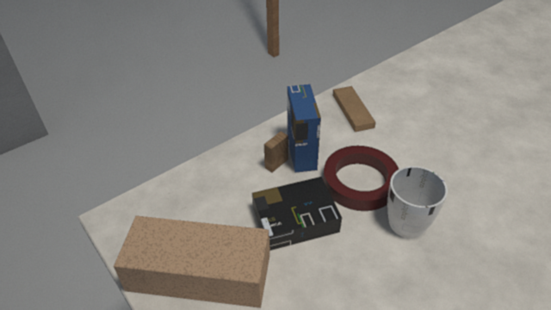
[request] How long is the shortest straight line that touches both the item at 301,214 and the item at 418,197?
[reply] 0.063 m
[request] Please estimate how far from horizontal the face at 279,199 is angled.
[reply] 0°
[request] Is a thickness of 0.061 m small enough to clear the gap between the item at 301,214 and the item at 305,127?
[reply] no
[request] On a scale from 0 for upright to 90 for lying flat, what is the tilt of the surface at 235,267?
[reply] 90°
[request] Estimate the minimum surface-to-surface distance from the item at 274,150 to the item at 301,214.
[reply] 0.057 m
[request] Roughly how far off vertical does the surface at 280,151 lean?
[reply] 0°
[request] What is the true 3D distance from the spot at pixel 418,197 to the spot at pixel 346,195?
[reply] 0.099 m
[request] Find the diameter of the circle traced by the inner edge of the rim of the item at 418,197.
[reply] 0.065 m
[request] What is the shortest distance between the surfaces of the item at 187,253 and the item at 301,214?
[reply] 0.006 m
